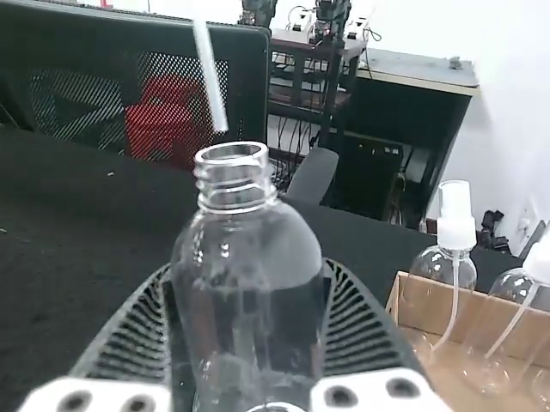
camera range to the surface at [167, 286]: 11.2 cm.
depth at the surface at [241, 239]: 10.3 cm.
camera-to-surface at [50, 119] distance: 79.8 cm.
